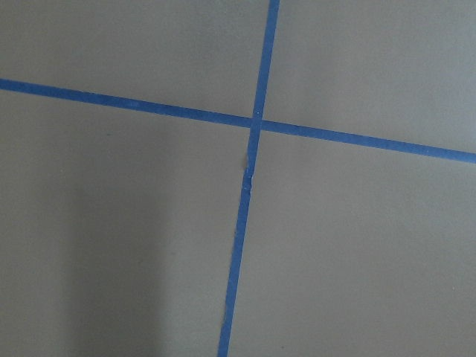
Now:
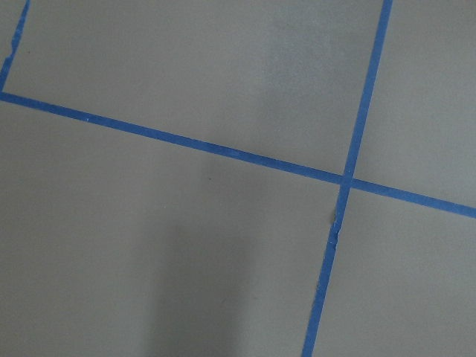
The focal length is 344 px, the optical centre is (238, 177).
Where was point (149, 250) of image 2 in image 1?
[51, 219]
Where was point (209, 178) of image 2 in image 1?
[108, 134]
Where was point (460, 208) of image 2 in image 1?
[368, 140]
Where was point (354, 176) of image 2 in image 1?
[263, 118]
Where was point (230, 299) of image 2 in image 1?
[148, 258]
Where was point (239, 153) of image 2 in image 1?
[138, 103]
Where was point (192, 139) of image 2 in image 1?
[82, 92]
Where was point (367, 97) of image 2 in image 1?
[270, 30]
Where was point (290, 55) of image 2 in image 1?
out of view
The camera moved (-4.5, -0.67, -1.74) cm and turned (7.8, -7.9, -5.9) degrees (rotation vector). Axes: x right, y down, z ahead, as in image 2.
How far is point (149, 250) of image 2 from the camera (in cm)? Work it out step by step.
Match in image 1: (51, 219)
Lens distortion: small
Corrected for the turn = (51, 219) rotated by (-7.8, 7.9, 5.9) degrees = (100, 247)
Disparity in x = 100 - 149 = -49 px
Pixels from centre = 100 - 238 = -138 px
Depth = (focal length · move right - pixels from centre · move ahead) / disparity = (344 · (-4.5) - (-138) · (-1.74)) / (-49) = (-1548 - 240.12) / (-49) = -1788.12 / (-49) = 36.5 cm
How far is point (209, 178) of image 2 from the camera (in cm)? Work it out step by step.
Match in image 1: (108, 134)
Lens distortion: small
Corrected for the turn = (108, 134) rotated by (-7.8, 7.9, 5.9) degrees = (163, 172)
Disparity in x = 163 - 209 = -46 px
Pixels from centre = 163 - 238 = -75 px
Depth = (focal length · move right - pixels from centre · move ahead) / disparity = (344 · (-4.5) - (-75) · (-1.74)) / (-46) = (-1548 - 130.5) / (-46) = -1678.5 / (-46) = 36.5 cm
